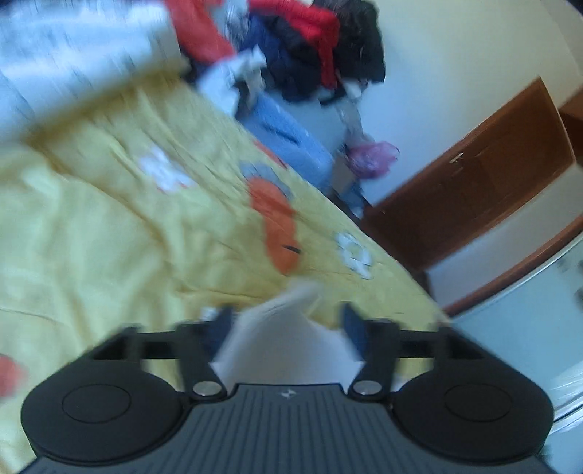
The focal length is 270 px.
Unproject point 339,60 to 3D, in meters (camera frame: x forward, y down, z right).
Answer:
(1.242, -1.008, 0.282)

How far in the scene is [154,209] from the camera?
0.725 feet

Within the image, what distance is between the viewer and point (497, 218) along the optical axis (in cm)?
193.9

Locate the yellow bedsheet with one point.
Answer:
[109, 237]

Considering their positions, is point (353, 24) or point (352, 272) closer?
point (352, 272)

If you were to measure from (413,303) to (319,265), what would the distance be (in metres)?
0.313

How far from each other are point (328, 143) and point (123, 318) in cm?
149.0

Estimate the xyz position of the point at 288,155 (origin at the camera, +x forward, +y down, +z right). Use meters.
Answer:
(0.551, -0.183, 0.001)

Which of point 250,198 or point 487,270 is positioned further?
point 487,270

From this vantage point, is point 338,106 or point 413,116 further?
point 413,116

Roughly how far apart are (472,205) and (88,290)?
8.321 ft

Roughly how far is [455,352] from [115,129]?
322 mm

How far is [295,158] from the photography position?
1.821 ft

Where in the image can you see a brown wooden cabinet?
[473,168]

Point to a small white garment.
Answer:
(287, 339)

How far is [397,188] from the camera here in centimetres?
208.5

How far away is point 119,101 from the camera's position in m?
0.234

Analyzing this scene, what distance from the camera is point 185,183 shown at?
262 millimetres

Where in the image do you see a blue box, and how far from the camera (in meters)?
(287, 142), 0.559 meters

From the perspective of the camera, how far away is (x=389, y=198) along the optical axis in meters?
2.124

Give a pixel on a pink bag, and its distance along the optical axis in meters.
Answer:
[371,156], 1.721 meters

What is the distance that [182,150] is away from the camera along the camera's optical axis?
0.289 m
